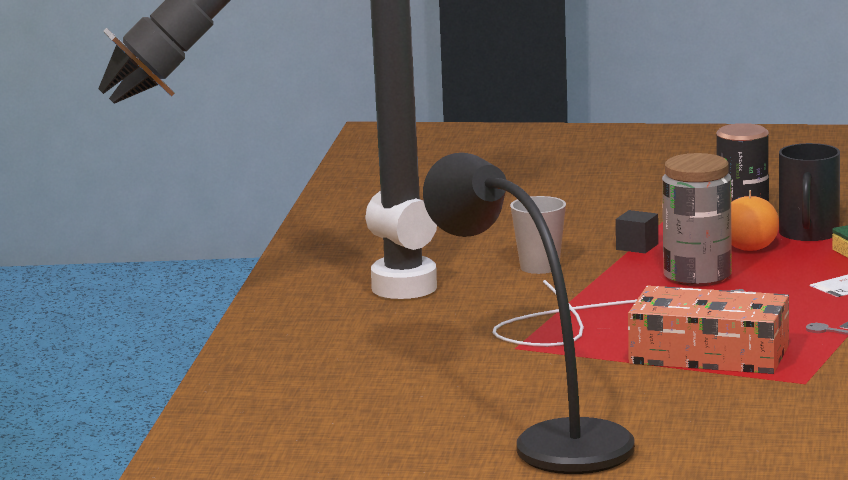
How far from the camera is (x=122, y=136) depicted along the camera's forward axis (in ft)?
19.656

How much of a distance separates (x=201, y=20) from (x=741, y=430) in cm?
74.0

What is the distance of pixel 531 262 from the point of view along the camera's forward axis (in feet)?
11.879

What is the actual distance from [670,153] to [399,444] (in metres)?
1.091

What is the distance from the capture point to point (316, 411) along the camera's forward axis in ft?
10.552

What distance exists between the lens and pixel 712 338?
3277mm

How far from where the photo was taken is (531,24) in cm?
560.7

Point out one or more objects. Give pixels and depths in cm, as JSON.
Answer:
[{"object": "key", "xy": [823, 328], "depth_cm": 339.2}]

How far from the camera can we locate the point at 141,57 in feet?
10.629

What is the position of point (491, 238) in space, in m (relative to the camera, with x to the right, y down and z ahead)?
(0.086, -0.002, 3.763)

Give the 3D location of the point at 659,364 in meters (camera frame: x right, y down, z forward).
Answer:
(0.263, 0.139, 3.306)

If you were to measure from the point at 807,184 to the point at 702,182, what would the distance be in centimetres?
19.7

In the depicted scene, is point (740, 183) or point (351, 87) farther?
point (351, 87)

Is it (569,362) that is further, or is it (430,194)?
(430,194)

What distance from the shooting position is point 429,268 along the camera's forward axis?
139.93 inches

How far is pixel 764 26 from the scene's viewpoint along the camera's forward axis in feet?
19.410

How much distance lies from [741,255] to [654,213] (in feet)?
0.408

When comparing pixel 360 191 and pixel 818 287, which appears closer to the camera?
pixel 818 287
